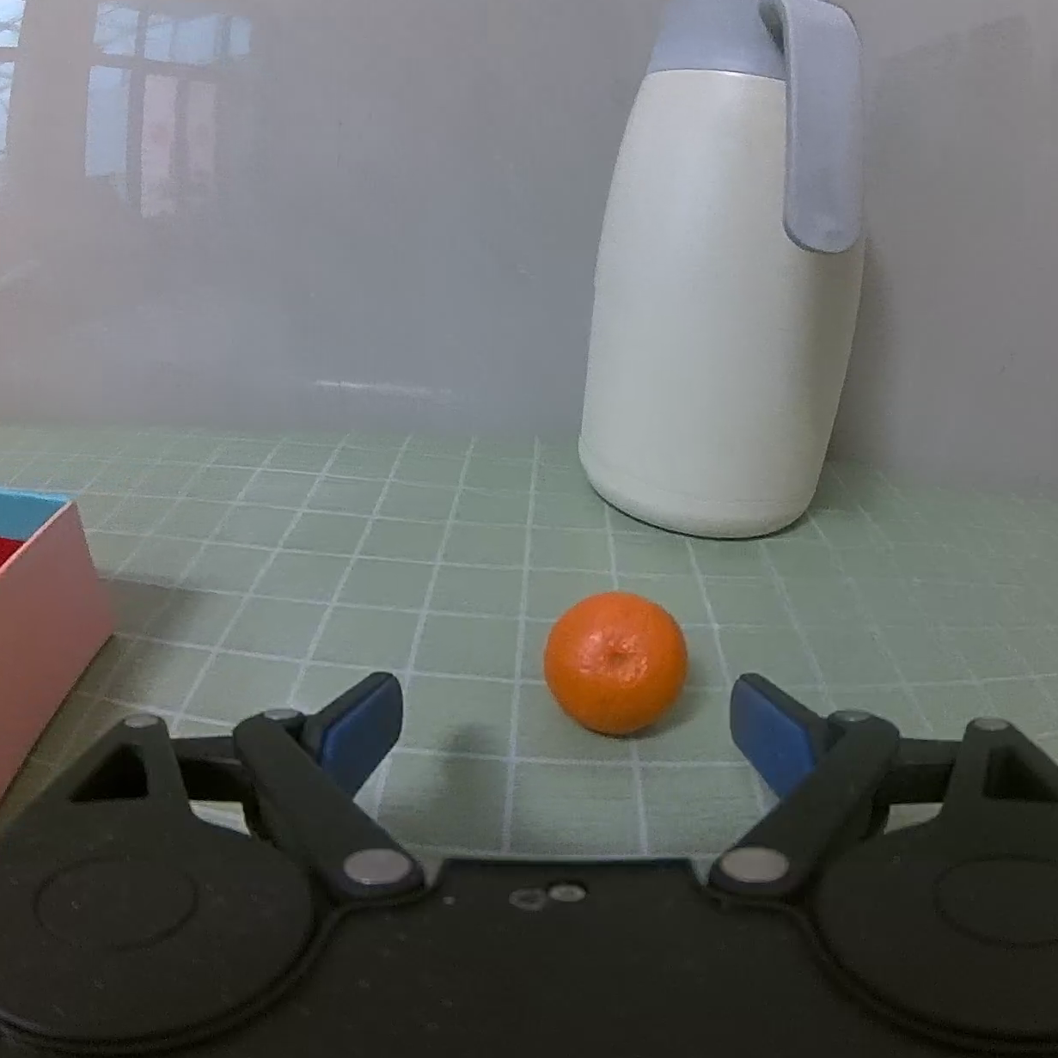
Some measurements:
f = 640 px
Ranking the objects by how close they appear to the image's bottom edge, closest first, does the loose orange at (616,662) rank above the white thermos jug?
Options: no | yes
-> yes
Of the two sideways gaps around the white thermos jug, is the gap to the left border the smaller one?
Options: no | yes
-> no
